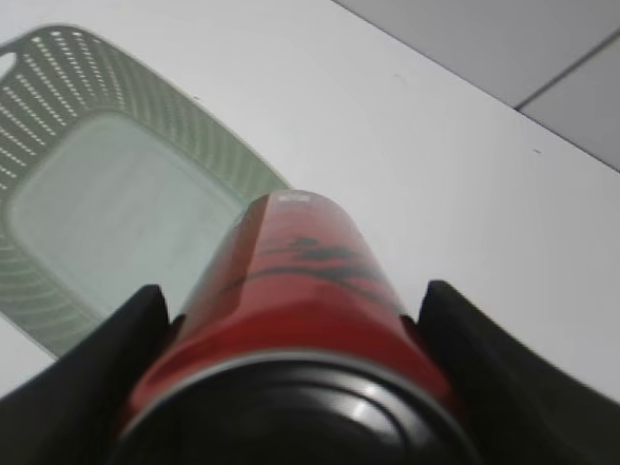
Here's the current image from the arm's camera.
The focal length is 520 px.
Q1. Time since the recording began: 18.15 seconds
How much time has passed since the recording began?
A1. 18.15 seconds

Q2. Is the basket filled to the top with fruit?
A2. No, it isn't.

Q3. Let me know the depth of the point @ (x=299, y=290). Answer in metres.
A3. Approx. 0.087 m

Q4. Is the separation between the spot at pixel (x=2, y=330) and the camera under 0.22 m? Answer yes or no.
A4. No

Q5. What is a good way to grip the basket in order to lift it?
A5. Pinch it by its rim.

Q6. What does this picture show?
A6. A shiny red rounded object is held close to the camera between dark gripper fingers, above a white surface with a pale green basket on it.

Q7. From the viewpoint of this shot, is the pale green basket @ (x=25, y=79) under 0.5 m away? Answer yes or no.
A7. Yes

